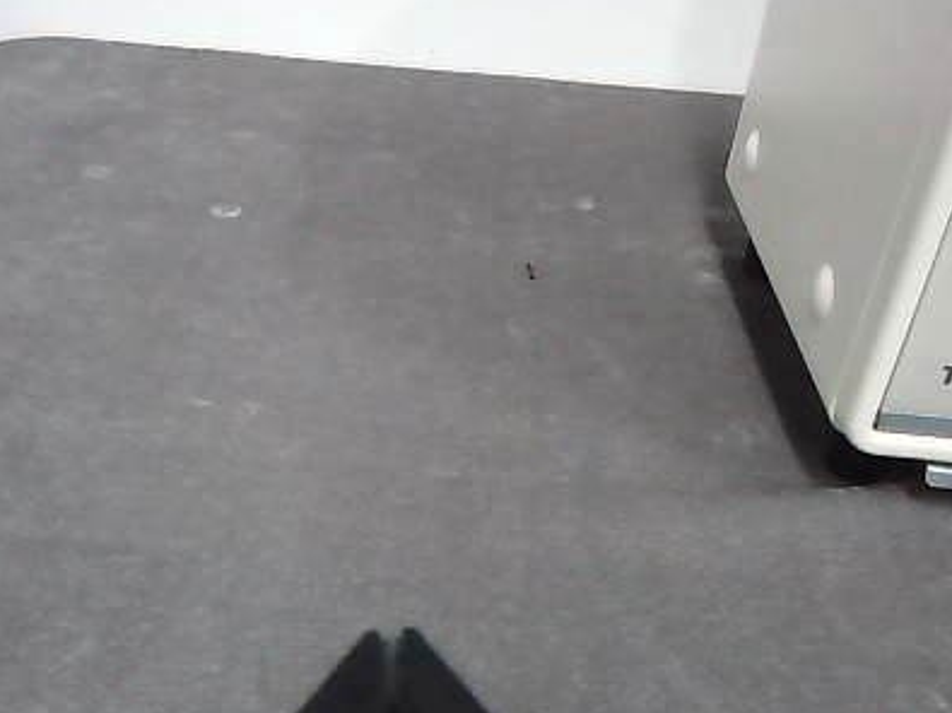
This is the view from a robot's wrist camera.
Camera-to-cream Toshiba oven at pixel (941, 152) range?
I'd estimate 11.0 inches.
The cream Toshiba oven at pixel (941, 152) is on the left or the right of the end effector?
I'm going with right.
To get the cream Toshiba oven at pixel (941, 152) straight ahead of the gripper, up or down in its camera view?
Should be up.
